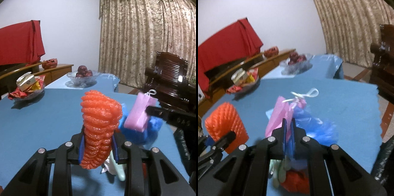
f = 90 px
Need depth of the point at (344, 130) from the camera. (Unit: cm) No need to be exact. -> 24 centimetres.
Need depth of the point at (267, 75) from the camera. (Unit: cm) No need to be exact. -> 81 centimetres.
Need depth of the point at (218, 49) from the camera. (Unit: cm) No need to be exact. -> 83 centimetres.
